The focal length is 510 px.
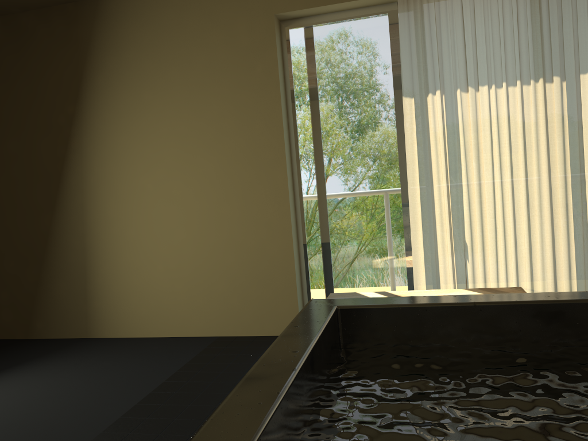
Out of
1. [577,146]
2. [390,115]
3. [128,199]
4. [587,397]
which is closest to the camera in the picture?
[587,397]

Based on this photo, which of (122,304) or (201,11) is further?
(122,304)

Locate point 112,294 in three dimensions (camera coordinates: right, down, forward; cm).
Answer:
(-145, 65, 406)

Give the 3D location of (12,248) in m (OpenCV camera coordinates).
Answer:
(-2.35, 0.30, 4.25)

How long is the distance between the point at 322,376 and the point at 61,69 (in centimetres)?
379

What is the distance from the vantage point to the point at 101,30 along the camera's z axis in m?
3.93

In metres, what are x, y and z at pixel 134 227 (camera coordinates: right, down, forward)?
(-1.25, 0.12, 3.97)

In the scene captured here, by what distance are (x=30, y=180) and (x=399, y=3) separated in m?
3.17

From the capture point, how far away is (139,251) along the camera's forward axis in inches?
157

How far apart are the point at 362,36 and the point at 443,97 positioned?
77cm

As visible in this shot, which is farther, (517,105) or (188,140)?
(188,140)

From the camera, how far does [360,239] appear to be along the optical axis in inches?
147

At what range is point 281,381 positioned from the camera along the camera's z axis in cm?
87

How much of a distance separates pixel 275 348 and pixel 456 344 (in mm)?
525

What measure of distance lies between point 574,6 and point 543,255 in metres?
1.55

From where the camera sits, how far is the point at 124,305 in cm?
404

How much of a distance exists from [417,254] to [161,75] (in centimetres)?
229

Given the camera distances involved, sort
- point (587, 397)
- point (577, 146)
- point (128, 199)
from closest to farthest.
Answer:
point (587, 397) < point (577, 146) < point (128, 199)

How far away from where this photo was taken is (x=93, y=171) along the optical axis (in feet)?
13.2

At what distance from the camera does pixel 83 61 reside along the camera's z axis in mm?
3982

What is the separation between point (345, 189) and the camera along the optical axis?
12.3 ft

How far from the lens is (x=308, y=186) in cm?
381

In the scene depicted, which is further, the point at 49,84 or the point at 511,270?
the point at 49,84
